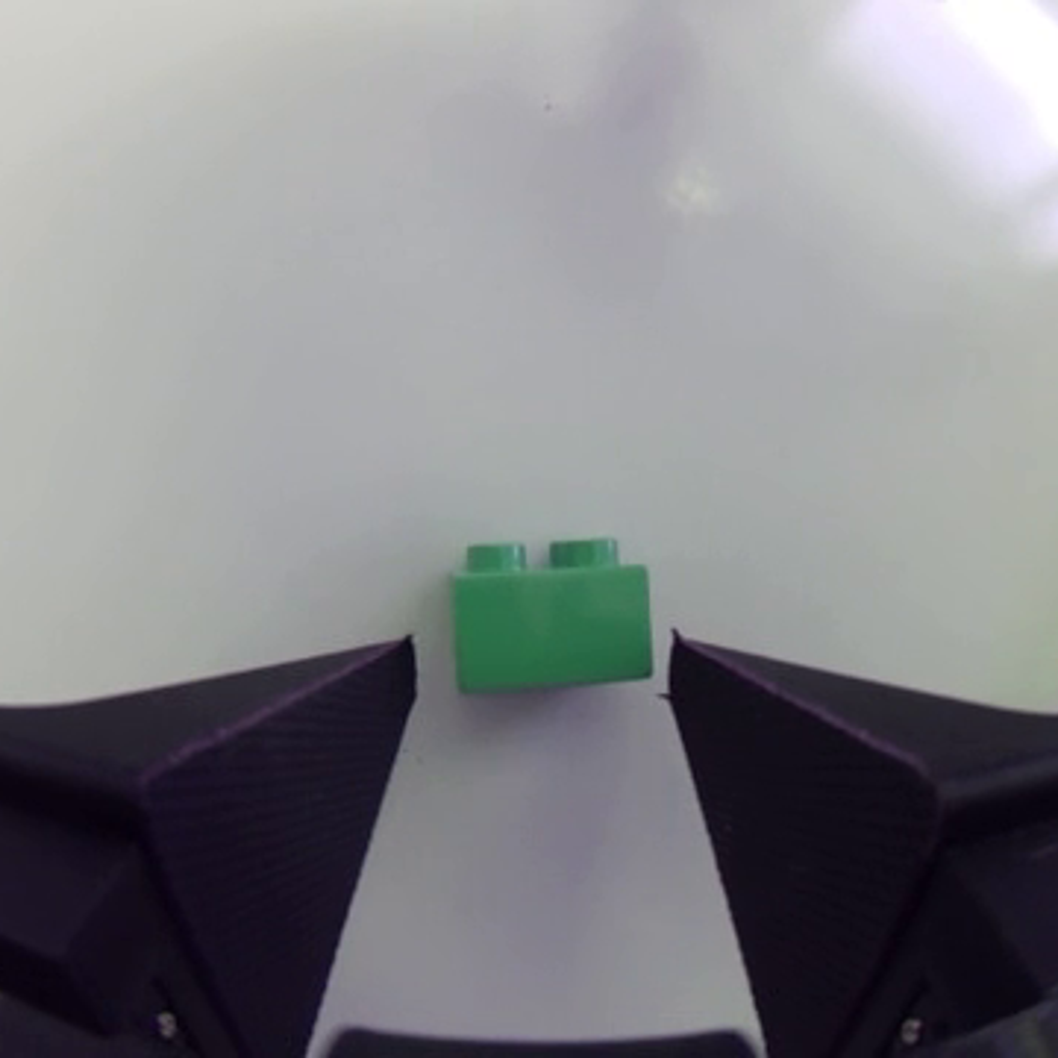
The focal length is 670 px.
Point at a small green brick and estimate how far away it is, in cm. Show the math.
Location: (553, 615)
Edges: (454, 621), (648, 609)
Size in the image = √((648 − 454)² + (621 − 609)²) = 194 px
True size ≈ 3.1 cm
Depth = focal length × true size / size in the image = 670 × 3.1 / 194 = 10.7 cm
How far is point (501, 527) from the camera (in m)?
0.135
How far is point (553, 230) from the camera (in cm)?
14.3
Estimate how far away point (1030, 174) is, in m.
0.172
